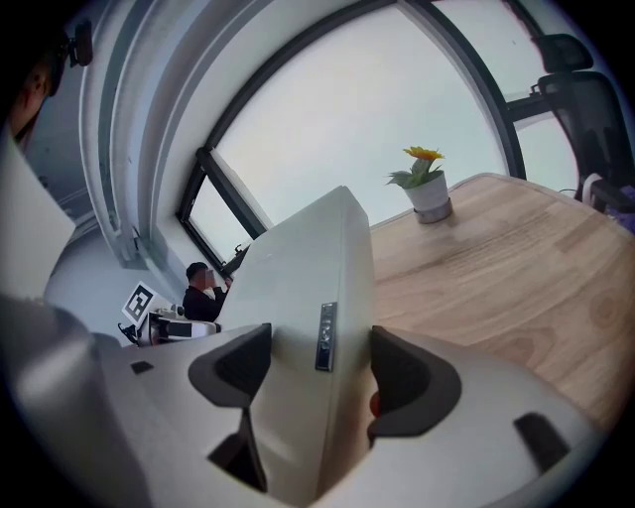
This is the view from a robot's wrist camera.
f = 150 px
Is pixel (397, 226) further back in the scene than pixel (292, 379)?
Answer:
yes
Is pixel (287, 185) further back in the scene than pixel (197, 227)?
Answer:
no
Is pixel (402, 358) further back in the scene than pixel (310, 177)?
Answer:
no
Give me the range from the camera to pixel (289, 307). I need it in centimetres. Leave out the unit.
Answer:
10.4
Pixel (197, 227) from pixel (292, 379), distance? I need it in centimetres. Leave out the unit.
Answer:
194.1
Roughly how far is pixel (402, 358) from pixel (289, 307) in the actual scene? I need it in centimetres. Leave out the unit.
Answer:
7.8
